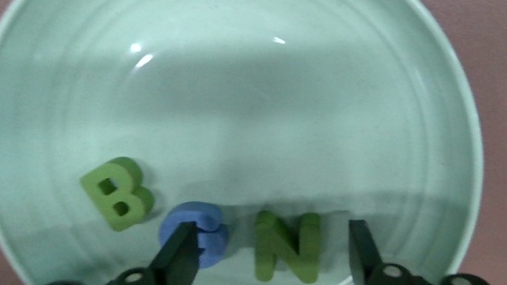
Need to align with the pale green plate at pixel (x=276, y=3): what's my horizontal and vertical correction in centimeters?
The offset is 0.3 cm right and 10.1 cm up.

